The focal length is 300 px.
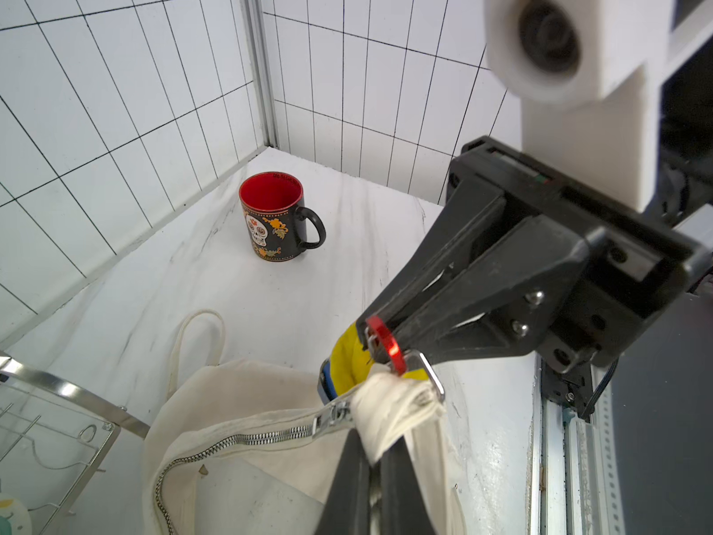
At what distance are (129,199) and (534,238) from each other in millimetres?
636

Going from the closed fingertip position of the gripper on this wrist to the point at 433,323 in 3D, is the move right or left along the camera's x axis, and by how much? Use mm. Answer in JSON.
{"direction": "right", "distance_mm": 26}

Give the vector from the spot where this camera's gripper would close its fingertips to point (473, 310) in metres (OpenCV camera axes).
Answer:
(0.041, -0.036, 0.014)

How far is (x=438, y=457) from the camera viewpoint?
9.4 centimetres

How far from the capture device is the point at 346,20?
573 millimetres

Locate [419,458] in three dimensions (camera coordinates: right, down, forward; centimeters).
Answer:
(2.0, 5.7, 9.4)

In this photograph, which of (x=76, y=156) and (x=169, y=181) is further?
(x=169, y=181)

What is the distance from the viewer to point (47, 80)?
0.389m

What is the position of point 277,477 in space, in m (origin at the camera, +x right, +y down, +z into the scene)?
(-0.089, 0.223, 0.340)

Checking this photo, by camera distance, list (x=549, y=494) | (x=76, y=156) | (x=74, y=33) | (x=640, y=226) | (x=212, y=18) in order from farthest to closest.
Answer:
(x=212, y=18) > (x=76, y=156) > (x=74, y=33) > (x=549, y=494) > (x=640, y=226)

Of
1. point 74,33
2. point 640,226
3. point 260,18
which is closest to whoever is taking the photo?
point 640,226

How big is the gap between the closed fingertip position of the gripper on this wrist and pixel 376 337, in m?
0.032

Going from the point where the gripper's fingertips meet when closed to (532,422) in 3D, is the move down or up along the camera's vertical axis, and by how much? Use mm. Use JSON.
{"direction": "down", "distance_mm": 147}

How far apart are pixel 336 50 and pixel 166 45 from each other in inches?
11.91

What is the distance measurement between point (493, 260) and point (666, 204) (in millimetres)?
84

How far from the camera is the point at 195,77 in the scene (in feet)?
1.888

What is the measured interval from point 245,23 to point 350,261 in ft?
1.711

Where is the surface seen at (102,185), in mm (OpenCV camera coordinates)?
(-403, -121, 488)

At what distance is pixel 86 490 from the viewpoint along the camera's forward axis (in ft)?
1.060

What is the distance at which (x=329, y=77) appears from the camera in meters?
0.651

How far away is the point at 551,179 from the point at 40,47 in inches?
22.40

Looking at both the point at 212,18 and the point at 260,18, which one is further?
the point at 260,18

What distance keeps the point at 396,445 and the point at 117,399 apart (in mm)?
441

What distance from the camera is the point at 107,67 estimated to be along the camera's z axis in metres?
0.443

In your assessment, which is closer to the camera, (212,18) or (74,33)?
(74,33)

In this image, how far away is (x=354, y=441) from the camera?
0.083m

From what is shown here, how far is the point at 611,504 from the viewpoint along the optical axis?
1.140 ft
